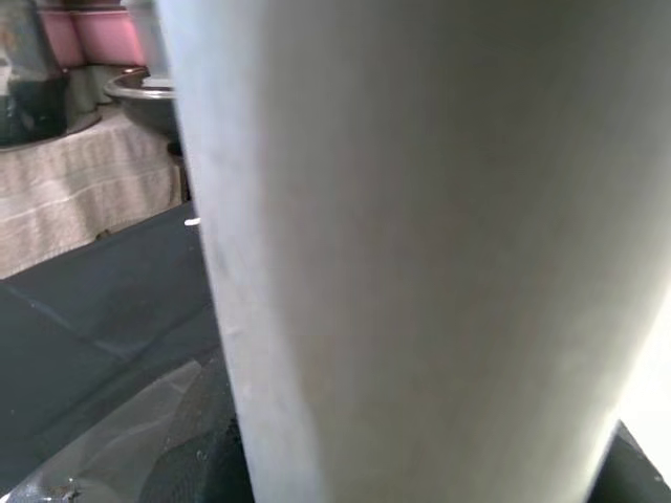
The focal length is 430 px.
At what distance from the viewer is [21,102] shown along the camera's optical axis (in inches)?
27.20

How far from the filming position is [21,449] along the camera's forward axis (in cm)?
23.4

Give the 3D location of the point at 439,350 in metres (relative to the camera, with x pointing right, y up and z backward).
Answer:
(0.013, -0.013, -0.051)

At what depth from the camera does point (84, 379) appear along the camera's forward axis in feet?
0.905

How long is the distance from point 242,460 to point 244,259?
0.035m

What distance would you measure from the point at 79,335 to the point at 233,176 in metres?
0.325

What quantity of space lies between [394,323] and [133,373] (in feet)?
0.916

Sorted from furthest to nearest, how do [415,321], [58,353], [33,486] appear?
[58,353], [33,486], [415,321]

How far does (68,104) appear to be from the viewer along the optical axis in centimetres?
77.9

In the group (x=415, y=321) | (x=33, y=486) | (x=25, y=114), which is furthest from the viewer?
(x=25, y=114)

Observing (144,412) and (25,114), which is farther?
(25,114)

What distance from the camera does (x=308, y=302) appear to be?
0.052 metres

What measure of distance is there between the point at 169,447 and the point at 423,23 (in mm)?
70

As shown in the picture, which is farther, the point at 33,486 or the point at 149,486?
the point at 33,486

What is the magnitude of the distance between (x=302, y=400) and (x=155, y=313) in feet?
1.012

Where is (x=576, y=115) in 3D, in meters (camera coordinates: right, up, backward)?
(0.024, 0.013, -0.042)

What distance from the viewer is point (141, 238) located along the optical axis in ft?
1.441

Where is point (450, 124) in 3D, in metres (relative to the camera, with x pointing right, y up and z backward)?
(0.011, 0.012, -0.042)

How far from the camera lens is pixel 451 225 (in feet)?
0.151

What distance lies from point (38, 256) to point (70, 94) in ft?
0.996

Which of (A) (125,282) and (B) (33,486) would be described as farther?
(A) (125,282)

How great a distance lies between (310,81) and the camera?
43 mm

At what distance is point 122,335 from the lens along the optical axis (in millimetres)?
313
